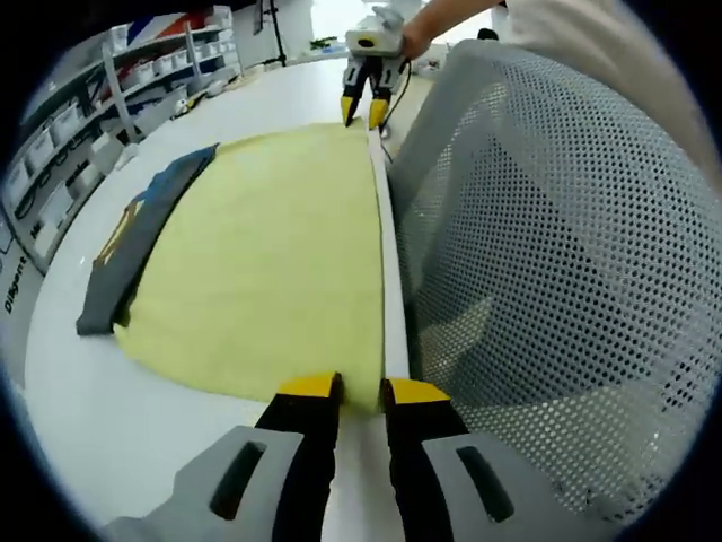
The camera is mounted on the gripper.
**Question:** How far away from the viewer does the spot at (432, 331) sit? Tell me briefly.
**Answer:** 138 mm.

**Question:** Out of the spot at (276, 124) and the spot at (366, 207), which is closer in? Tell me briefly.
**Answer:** The nearer one is the spot at (366, 207).

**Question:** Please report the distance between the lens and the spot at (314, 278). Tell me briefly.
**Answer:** The depth is 164 mm.

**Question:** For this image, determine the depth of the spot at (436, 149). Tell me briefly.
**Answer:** Its depth is about 171 mm.

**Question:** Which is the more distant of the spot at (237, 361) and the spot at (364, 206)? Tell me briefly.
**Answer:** The spot at (364, 206) is the more distant one.

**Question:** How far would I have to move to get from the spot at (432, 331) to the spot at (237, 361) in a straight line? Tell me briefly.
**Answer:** Around 125 mm.

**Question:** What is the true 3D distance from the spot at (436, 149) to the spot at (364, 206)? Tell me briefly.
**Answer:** 79 mm

